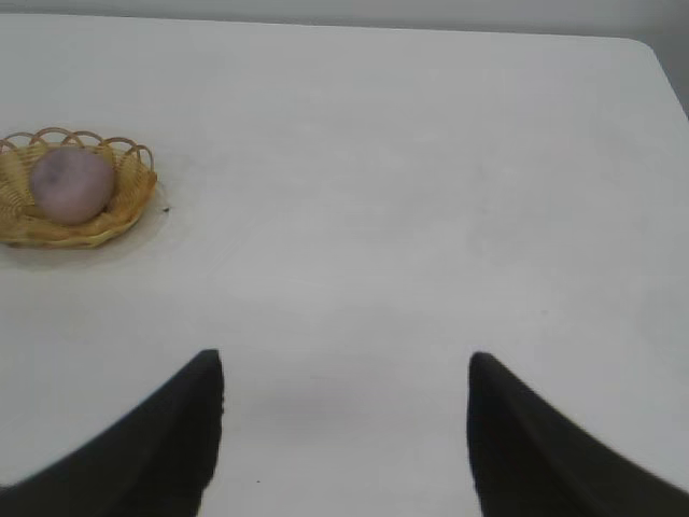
closer to viewer the spot at pixel column 368, row 449 vs the spot at pixel column 628, row 47: The spot at pixel column 368, row 449
closer to viewer the spot at pixel column 341, row 169 vs the spot at pixel column 51, row 331: The spot at pixel column 51, row 331
closer to viewer the spot at pixel column 207, row 156 vs the spot at pixel column 619, row 288: The spot at pixel column 619, row 288
the spot at pixel column 131, row 110 camera range: 20.5 inches
straight-line distance the spot at pixel column 207, row 156 to the spot at pixel column 368, row 449: 11.2 inches
